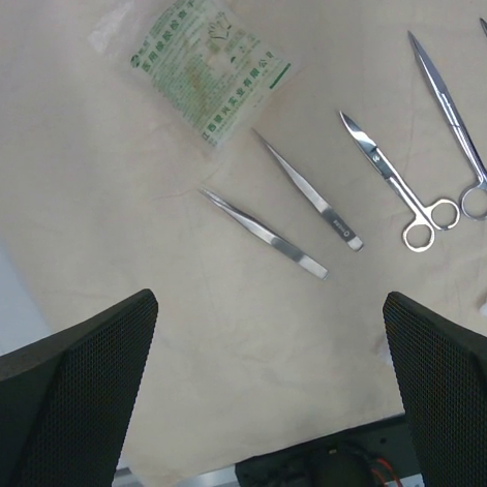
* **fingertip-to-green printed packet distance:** 18 centimetres
